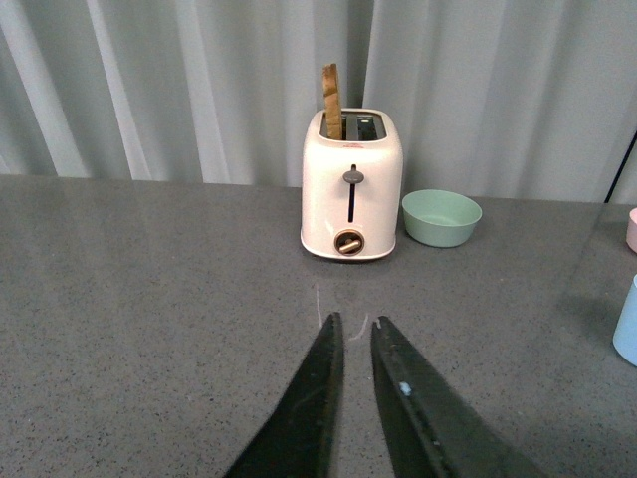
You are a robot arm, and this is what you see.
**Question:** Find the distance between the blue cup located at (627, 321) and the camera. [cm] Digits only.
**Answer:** 40.5

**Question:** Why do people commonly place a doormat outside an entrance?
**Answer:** People place a doormat there so that dirt and moisture can be wiped from shoes before entering.

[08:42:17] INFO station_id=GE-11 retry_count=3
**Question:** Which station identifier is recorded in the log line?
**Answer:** Station GE-11

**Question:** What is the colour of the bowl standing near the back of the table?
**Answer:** The bowl is pale mint green.

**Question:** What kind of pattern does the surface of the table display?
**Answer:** The surface of the table has a fine, speckled pattern.

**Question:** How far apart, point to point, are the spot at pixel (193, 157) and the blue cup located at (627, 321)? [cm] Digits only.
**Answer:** 72.2

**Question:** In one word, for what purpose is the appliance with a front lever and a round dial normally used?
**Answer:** Toasting

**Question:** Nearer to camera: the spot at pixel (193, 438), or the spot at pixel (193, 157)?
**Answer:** spot at pixel (193, 438)

